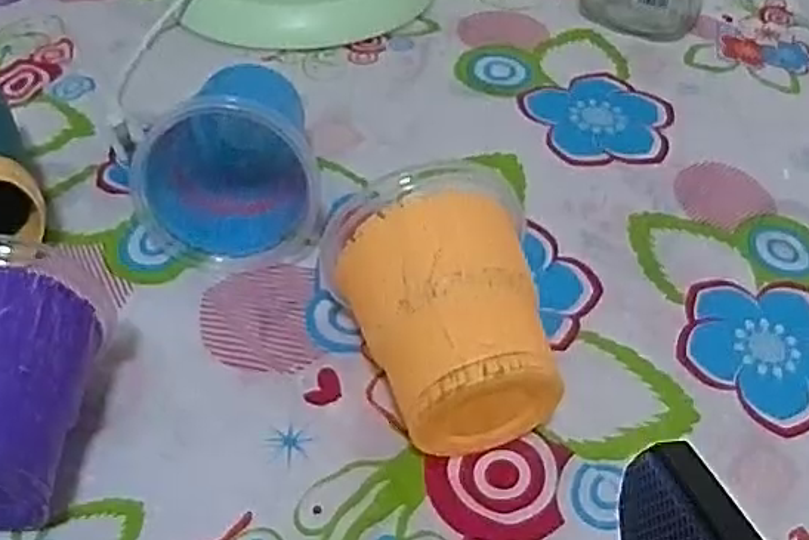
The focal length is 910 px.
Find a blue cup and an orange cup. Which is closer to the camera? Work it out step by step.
Blue cup: at (228, 166), depth ≈ 39.6 cm
Orange cup: at (450, 321), depth ≈ 27.9 cm
Compare the depths: 27.9 < 39.6
Closer: orange cup
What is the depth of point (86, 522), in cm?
28.7
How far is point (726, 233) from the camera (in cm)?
38.2
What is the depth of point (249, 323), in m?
0.360
